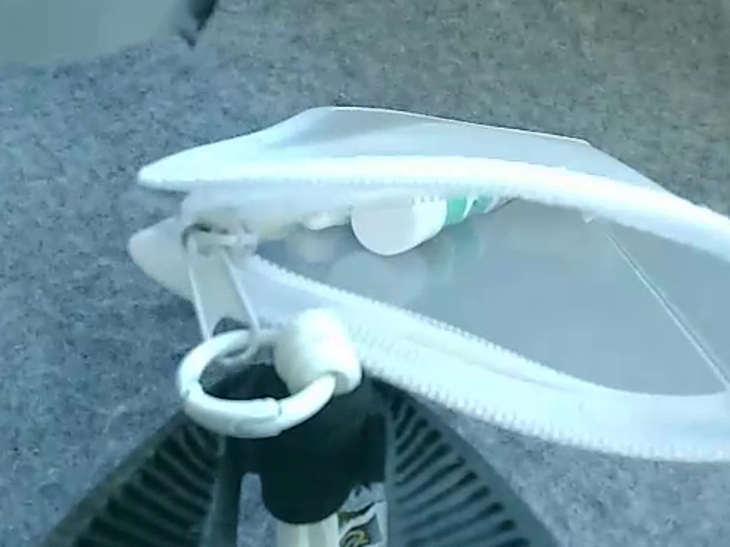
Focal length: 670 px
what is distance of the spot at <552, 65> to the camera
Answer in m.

0.35 metres.

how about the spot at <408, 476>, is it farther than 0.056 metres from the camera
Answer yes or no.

Yes.

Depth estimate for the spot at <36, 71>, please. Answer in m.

0.31 metres.

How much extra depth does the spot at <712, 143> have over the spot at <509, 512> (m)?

0.24 metres.

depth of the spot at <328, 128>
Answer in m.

0.31 metres.

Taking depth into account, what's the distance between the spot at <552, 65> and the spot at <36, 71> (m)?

0.25 metres.

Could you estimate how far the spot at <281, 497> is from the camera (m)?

0.11 metres.

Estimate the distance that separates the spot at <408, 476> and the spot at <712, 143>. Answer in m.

0.30 metres.

